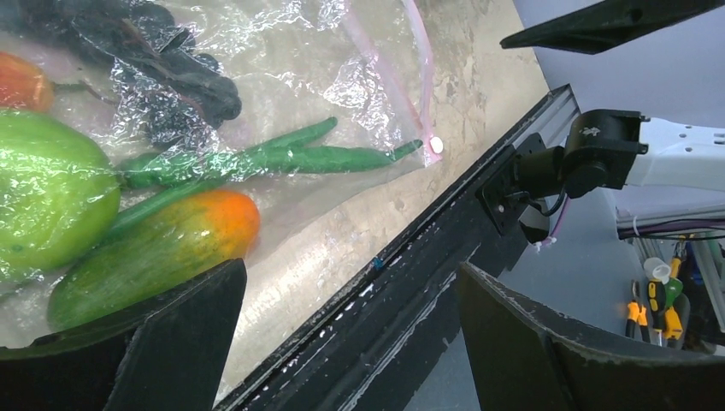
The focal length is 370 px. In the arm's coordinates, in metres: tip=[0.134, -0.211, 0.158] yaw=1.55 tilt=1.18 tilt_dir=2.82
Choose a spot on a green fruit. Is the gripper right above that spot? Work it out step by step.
Green fruit: pixel (59, 183)
Going straight down, the gripper lands at: (231, 280)
Gap right in the picture ≈ -0.101 m
Gap up in the picture ≈ 0.036 m
Picture right, in the arm's axes = (cos(yaw), sin(yaw)) = (cos(1.55), sin(1.55)) = (0.021, 1.000)
Picture up, in the arm's axes = (-sin(yaw), cos(yaw)) = (-1.000, 0.021)
Move = gap right × picture right + gap up × picture up = -0.101 × (0.021, 1.000) + 0.036 × (-1.000, 0.021) = (-0.038, -0.100) m
Goal = tip + move = (0.134, -0.211) + (-0.038, -0.100) = (0.096, -0.311) m
Length of the move = √((-0.038)² + (-0.100)²) = 0.107 m
Lined up (within 0.02 m)? 0.107 ≥ 0.02, so no
